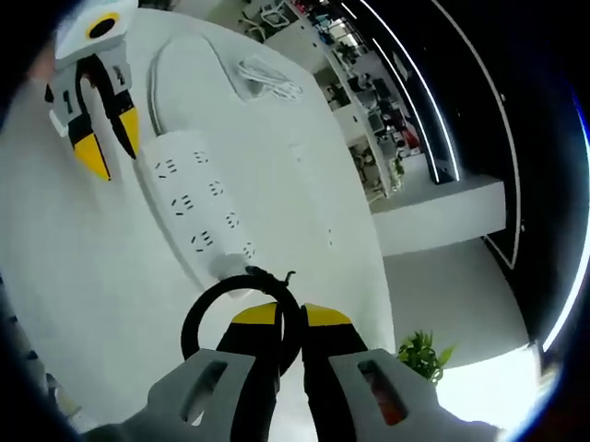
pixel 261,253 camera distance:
0.299 m.
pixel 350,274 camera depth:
0.587 m.
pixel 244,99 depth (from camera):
0.339 m.
